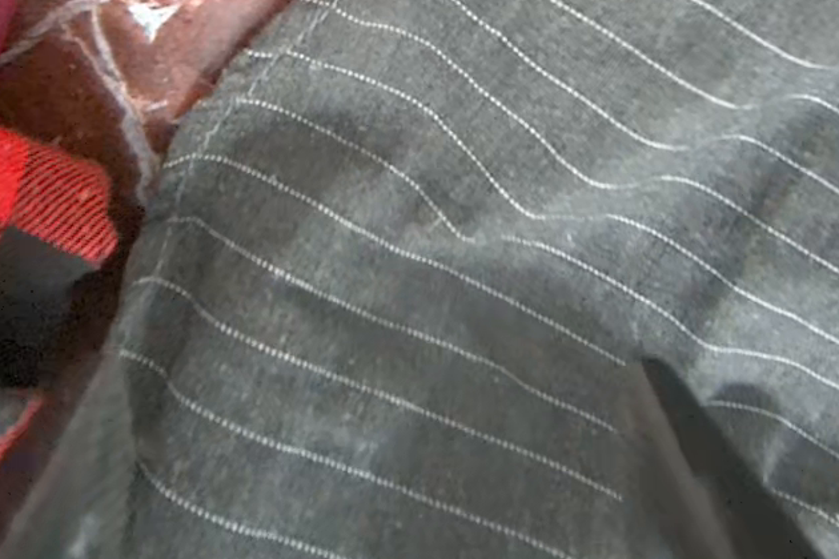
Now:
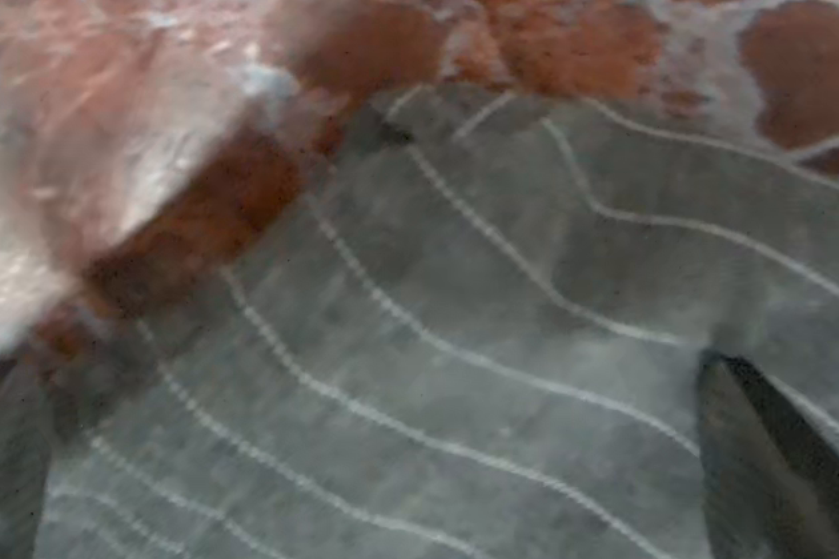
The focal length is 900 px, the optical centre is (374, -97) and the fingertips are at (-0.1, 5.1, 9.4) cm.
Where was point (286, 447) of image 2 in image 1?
out of view
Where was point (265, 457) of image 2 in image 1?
out of view
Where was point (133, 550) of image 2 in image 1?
[460, 49]
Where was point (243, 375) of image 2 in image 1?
out of view
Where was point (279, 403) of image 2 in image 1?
out of view
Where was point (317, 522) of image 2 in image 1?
out of view
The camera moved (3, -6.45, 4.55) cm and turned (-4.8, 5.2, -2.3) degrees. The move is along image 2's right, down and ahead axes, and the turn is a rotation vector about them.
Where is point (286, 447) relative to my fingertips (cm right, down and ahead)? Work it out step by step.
Match in image 1: out of view, so can't triangulate
Estimated depth ≈ 10.5 cm
Right of the camera ≈ -1.0 cm
Down from the camera ≈ 5.9 cm
Offset = (right, down, depth) - fingertips = (-1.0, 5.9, 10.5) - (-0.1, 5.1, 9.4) = (-0.9, 0.8, 1.1) cm
Would the fingertips close on that exact spot? maybe
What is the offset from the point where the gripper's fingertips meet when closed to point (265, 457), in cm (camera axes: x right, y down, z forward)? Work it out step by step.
Match in image 1: out of view, so can't triangulate
Estimated depth ≈ 10.6 cm
Right of the camera ≈ -1.3 cm
Down from the camera ≈ 6.1 cm
Offset = (right, down, depth) - fingertips = (-1.3, 6.1, 10.6) - (-0.1, 5.1, 9.4) = (-1.2, 1.0, 1.2) cm
Would the fingertips close on that exact spot? maybe
